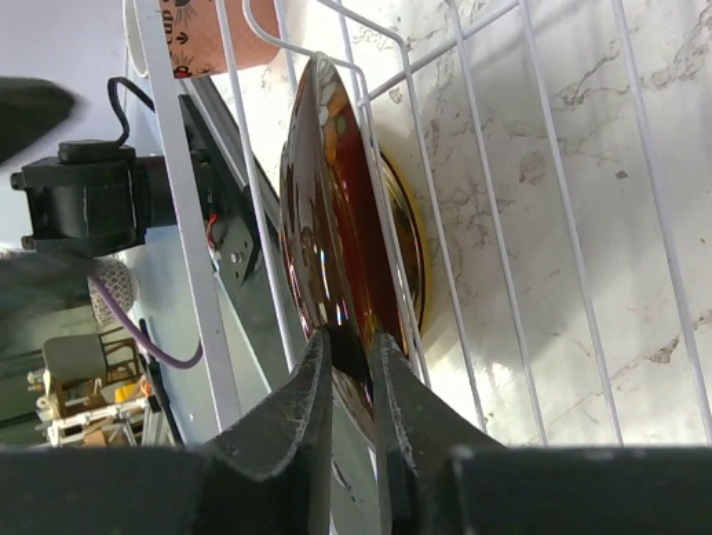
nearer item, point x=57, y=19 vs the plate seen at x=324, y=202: the plate seen at x=324, y=202
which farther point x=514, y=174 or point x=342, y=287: point x=514, y=174
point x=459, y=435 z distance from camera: 3 inches
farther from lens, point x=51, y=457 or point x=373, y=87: point x=373, y=87
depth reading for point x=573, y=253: 8 inches
